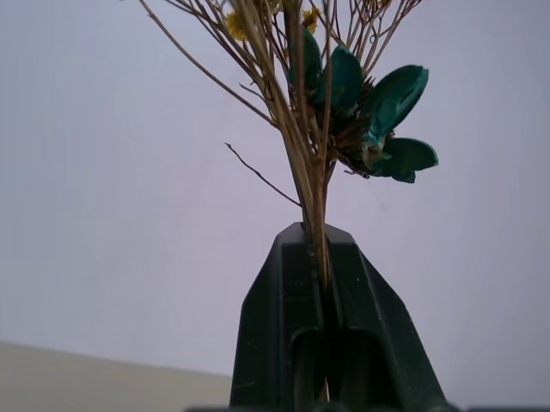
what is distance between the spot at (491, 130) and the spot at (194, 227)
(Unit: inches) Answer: ~28 inches
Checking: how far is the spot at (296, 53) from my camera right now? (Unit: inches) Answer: ~3 inches
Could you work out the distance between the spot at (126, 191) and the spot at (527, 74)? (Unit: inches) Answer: ~36 inches
